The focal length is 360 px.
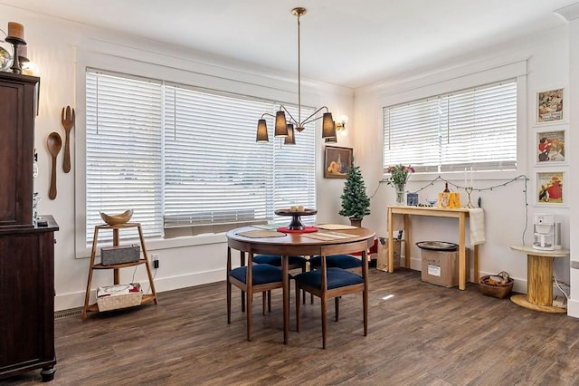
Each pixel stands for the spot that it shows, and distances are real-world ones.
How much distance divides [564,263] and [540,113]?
149 cm

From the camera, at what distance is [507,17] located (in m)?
3.21

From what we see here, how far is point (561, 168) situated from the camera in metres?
3.46

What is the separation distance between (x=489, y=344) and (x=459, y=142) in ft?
8.32

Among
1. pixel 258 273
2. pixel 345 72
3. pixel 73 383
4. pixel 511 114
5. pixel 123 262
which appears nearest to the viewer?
pixel 73 383

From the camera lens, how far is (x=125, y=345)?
102 inches

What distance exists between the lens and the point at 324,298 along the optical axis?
2.52 metres

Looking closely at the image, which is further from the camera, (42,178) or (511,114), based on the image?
(511,114)

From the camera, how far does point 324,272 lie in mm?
2525

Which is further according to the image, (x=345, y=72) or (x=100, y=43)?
(x=345, y=72)

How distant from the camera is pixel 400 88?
498 cm

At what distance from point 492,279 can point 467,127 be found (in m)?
1.76

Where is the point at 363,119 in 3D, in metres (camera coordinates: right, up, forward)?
(1.13, 1.13, 5.52)

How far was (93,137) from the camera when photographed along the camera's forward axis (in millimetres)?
3486

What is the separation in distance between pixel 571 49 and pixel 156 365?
4.12m

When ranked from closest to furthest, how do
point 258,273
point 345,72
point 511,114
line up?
point 258,273 → point 511,114 → point 345,72

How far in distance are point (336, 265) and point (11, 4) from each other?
3530mm

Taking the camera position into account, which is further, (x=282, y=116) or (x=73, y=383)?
(x=282, y=116)

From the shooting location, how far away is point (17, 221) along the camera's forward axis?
2.05m

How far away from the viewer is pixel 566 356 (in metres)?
2.39

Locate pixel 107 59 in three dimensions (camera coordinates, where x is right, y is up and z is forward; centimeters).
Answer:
(-179, 131, 353)

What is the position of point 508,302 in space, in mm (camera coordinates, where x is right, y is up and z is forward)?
(2148, -1067, 3521)

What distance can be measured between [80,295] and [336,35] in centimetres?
355
